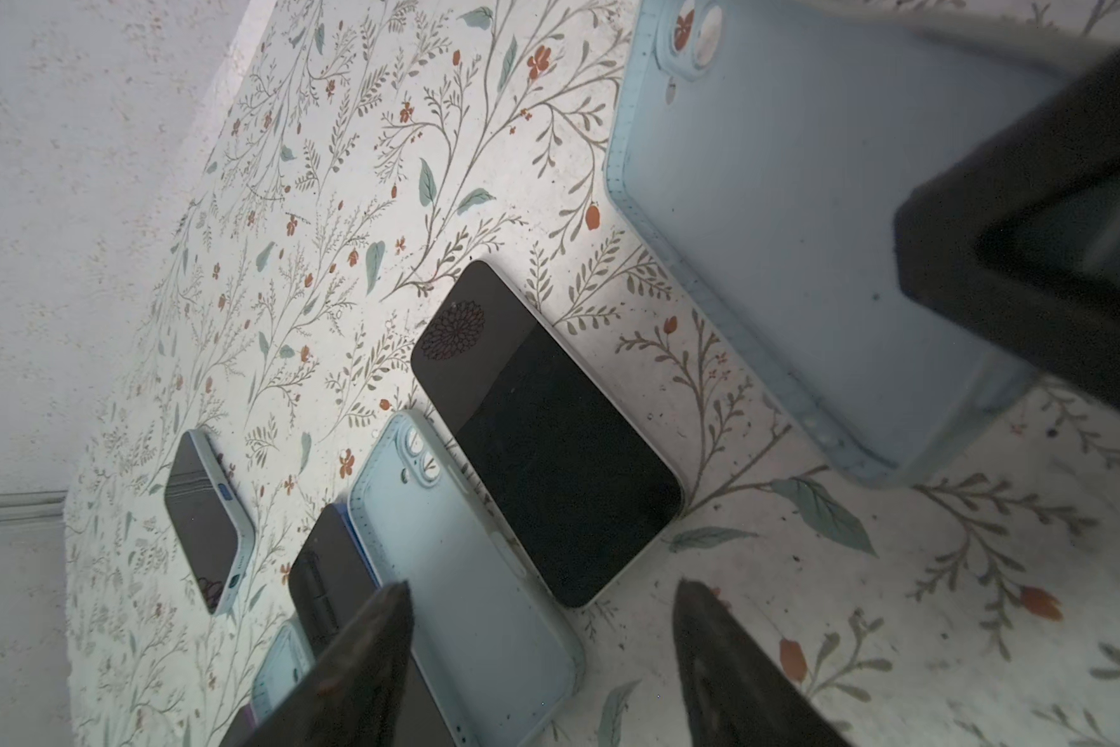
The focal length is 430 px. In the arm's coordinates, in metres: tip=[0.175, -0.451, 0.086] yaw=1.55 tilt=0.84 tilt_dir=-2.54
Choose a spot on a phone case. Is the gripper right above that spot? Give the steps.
Phone case: at (495, 642)
Going straight down, the gripper lands at: (649, 545)
Offset right in the image: about -0.076 m
Offset up in the image: about -0.048 m
Image right, in the arm's axes = (cos(yaw), sin(yaw)) = (cos(1.55), sin(1.55)) = (0.021, 1.000)
Image up, in the arm's axes = (-sin(yaw), cos(yaw)) = (-1.000, 0.021)
Move = offset right * image right + offset up * image up = -0.076 * (0.021, 1.000) + (-0.048) * (-1.000, 0.021) = (0.046, -0.077) m
Target = tip + move = (0.175, -0.451) + (0.046, -0.077) = (0.221, -0.528) m
Length of the move = sqrt(0.046^2 + (-0.077)^2) = 0.090 m
Lined up (within 0.02 m)? 0.090 >= 0.02, so no
